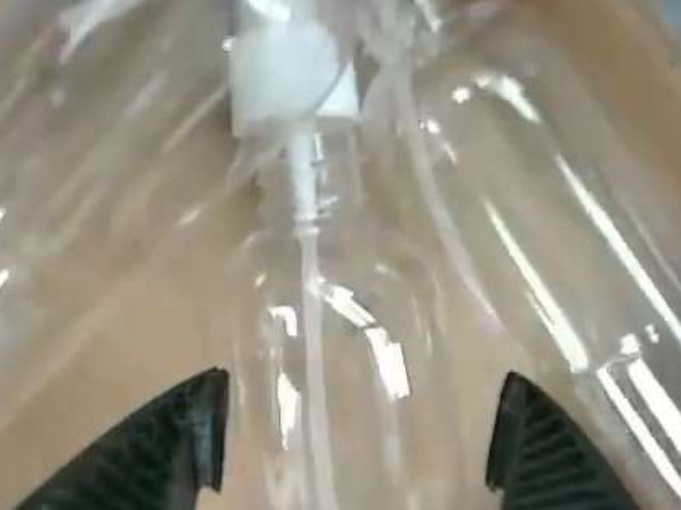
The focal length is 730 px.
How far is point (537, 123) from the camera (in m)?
0.145
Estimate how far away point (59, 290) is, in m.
0.148
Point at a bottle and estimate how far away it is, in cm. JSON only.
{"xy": [346, 457], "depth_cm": 15.6}
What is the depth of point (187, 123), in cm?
14.7
